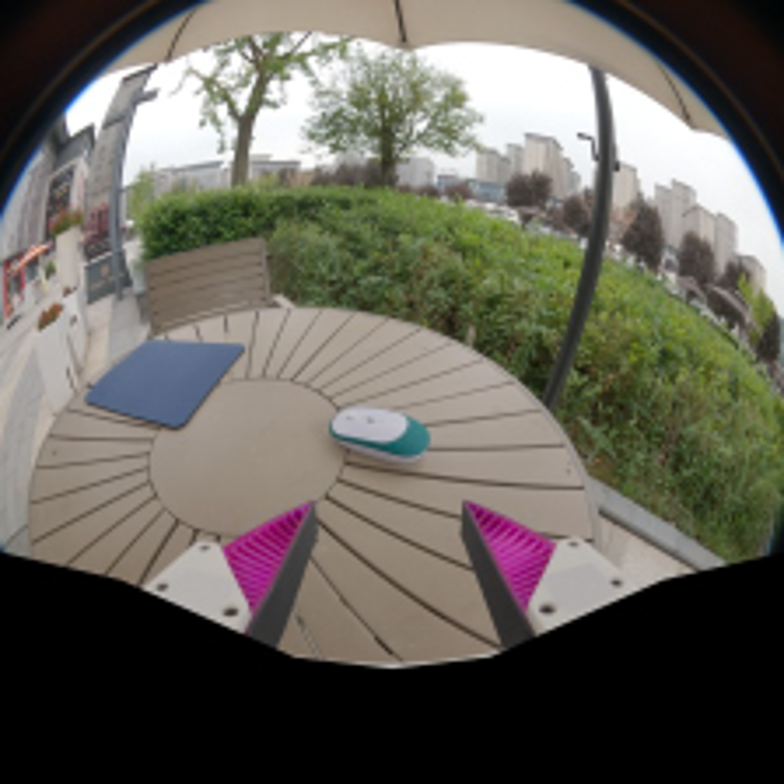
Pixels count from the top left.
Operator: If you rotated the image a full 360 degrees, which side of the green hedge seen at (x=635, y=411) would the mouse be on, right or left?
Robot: Left.
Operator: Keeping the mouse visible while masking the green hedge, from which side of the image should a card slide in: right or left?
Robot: Right.
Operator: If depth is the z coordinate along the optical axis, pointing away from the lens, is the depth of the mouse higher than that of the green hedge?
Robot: No.
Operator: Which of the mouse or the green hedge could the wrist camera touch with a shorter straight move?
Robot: The mouse.
